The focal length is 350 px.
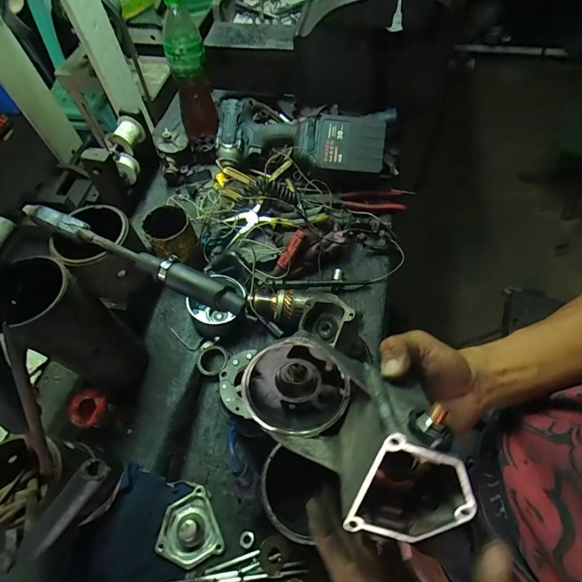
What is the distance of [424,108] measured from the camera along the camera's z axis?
0.865 metres

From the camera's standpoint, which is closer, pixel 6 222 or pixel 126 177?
pixel 6 222

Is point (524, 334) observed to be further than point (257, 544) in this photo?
No

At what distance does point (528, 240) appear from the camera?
5.870 feet

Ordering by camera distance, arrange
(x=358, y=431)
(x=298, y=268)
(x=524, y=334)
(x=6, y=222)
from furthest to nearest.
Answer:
1. (x=298, y=268)
2. (x=6, y=222)
3. (x=524, y=334)
4. (x=358, y=431)

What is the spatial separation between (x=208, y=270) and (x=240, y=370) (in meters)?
0.247

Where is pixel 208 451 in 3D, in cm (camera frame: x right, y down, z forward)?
(-11.9, 23.0, 50.2)

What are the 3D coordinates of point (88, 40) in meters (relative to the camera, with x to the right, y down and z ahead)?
(-0.449, -0.555, 0.778)

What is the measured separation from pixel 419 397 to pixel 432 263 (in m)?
1.704

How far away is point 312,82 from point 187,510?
0.842m

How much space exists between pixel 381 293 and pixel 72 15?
858 millimetres

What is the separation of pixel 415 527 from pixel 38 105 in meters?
1.322

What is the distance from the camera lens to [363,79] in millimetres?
762

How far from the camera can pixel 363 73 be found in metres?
0.749

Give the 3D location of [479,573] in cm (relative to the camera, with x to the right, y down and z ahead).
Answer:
(12.0, 18.0, 22.2)

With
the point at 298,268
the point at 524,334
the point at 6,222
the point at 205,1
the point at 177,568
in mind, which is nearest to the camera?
the point at 524,334

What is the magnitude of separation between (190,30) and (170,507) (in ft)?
2.714

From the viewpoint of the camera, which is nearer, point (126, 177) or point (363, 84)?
point (126, 177)

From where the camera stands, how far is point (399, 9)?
615 millimetres

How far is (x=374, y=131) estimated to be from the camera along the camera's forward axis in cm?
67.0

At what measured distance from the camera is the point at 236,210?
2.041ft

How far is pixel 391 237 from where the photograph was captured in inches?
26.63

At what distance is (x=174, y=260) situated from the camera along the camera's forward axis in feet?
1.199
